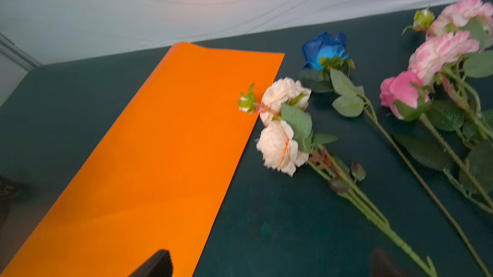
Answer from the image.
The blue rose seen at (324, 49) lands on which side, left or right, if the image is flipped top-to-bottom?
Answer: right
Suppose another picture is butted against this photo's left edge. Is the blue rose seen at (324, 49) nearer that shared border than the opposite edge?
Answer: no
